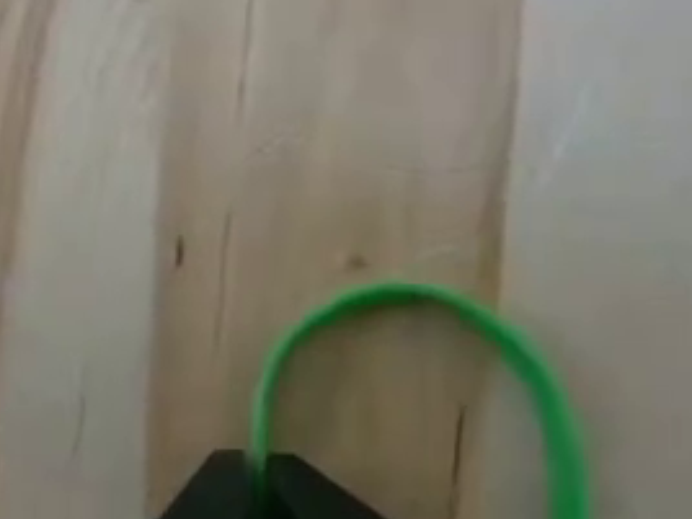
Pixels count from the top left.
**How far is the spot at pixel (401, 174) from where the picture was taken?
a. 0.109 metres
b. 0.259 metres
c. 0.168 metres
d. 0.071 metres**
a. 0.109 metres

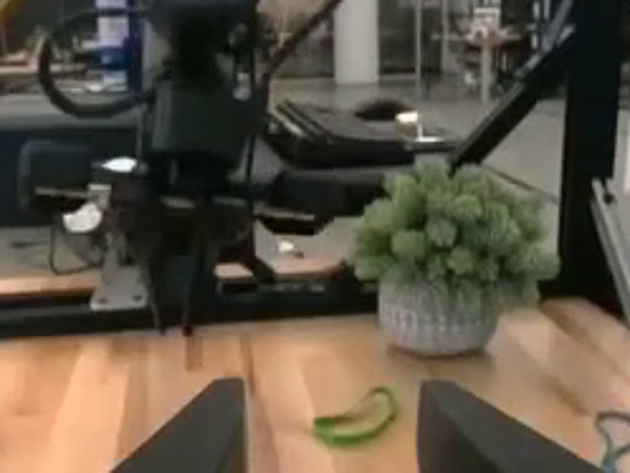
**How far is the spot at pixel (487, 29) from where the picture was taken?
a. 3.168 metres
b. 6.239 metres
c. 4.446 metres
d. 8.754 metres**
c. 4.446 metres

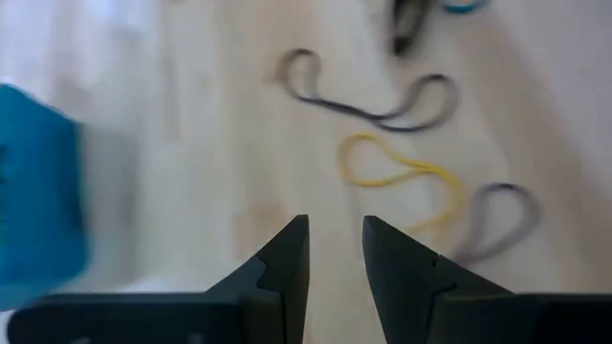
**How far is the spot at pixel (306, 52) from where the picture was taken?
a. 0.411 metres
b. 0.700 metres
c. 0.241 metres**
c. 0.241 metres

